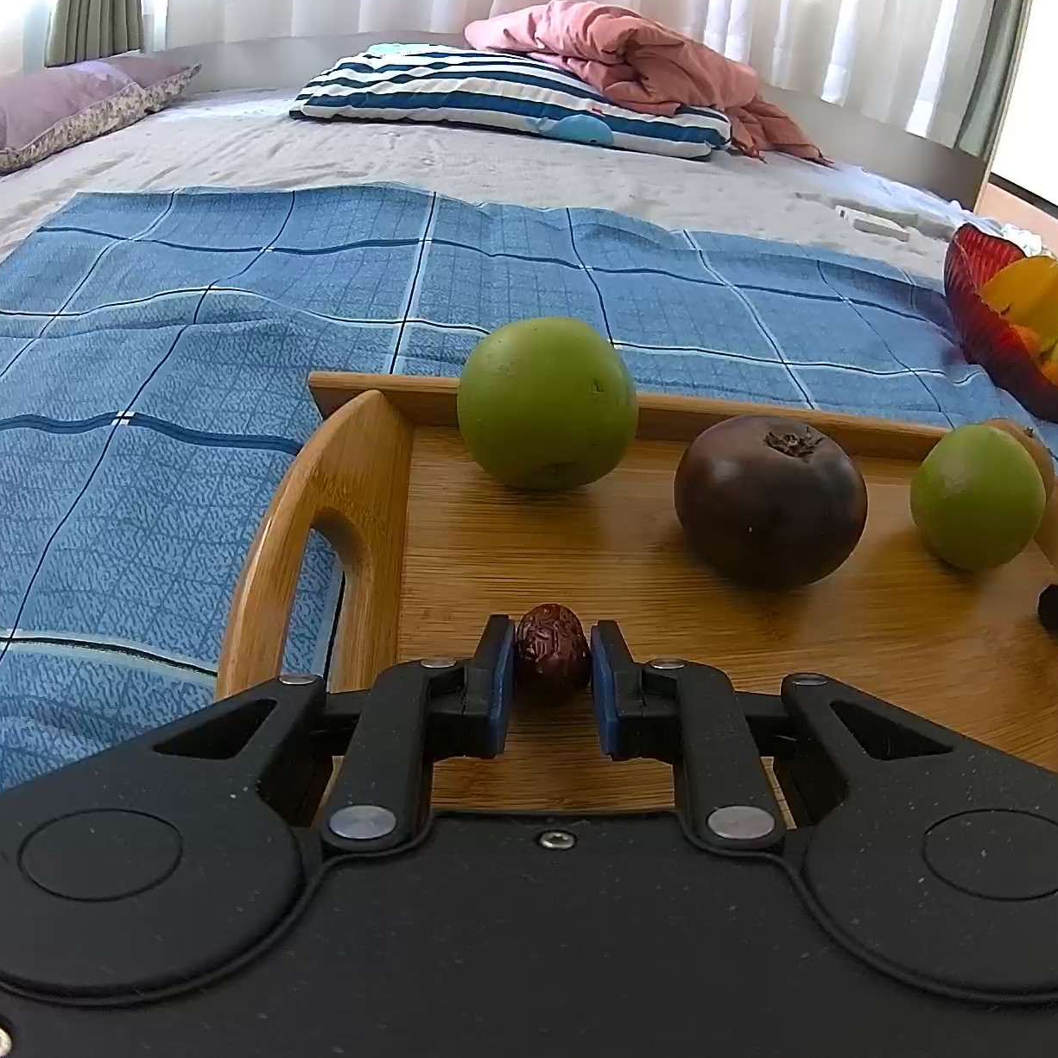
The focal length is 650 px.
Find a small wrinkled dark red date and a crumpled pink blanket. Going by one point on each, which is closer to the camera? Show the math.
Small wrinkled dark red date: at (553, 649), depth ≈ 14.7 cm
Crumpled pink blanket: at (629, 53), depth ≈ 84.6 cm
Compare the depths: 14.7 < 84.6
Closer: small wrinkled dark red date
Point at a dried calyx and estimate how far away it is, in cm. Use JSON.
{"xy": [792, 440], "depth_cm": 19.9}
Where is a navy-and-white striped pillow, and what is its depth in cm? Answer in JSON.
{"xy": [508, 104], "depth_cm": 85.2}
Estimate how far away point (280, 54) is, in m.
1.152
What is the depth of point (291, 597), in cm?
14.4
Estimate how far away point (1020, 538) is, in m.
0.209
